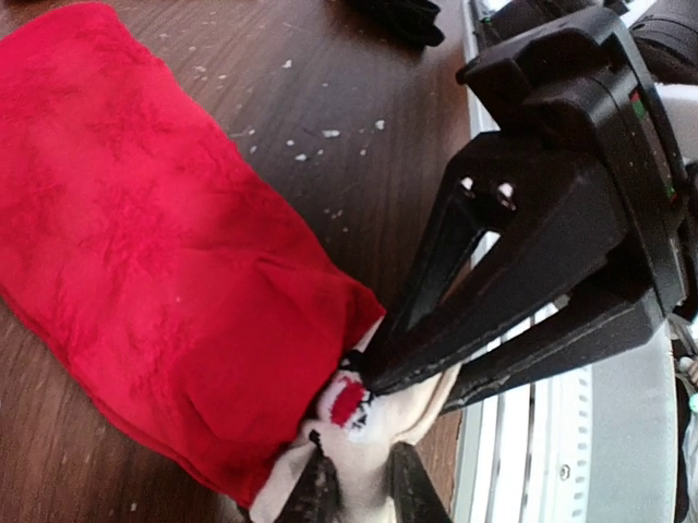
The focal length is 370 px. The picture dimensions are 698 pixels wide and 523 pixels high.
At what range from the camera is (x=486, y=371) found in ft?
0.296

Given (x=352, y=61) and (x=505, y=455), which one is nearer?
(x=505, y=455)

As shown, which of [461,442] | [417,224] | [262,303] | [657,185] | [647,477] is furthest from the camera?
[647,477]

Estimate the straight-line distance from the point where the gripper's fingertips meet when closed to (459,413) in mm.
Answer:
64

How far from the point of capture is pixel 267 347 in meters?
0.088

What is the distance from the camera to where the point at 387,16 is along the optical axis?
0.201 metres

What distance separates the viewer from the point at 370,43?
19.2cm

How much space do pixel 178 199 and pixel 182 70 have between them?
0.064 meters

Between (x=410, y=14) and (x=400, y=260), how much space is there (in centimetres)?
17.7

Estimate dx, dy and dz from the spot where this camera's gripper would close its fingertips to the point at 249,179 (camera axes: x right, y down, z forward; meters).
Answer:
(-0.034, -0.081, 0.013)

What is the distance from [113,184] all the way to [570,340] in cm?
12.5

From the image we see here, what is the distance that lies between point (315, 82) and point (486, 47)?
24.8 centimetres

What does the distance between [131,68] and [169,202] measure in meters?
0.052

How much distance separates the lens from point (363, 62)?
7.10 inches

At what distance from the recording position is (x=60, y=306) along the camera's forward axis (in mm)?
66

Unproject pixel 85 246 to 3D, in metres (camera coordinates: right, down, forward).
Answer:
(-0.067, -0.006, 0.073)

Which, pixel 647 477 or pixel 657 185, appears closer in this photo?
pixel 657 185

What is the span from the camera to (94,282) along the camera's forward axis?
72mm

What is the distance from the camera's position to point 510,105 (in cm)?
9.3

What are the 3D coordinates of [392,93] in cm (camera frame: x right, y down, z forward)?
(1.8, -9.8, 18.5)

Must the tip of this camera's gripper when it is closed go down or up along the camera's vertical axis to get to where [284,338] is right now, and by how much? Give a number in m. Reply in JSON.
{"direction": "up", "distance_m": 0.035}

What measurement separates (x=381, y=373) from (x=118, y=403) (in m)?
0.065

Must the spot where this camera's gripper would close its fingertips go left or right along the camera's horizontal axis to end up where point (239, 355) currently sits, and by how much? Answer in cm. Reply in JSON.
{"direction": "left", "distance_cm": 3.0}

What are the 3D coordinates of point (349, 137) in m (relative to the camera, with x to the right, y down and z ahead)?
(-0.004, -0.059, 0.154)

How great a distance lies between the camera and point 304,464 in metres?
0.078

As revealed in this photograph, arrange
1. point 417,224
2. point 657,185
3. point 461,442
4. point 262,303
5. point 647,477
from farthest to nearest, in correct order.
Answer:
point 647,477
point 417,224
point 461,442
point 262,303
point 657,185

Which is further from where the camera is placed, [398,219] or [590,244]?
[398,219]
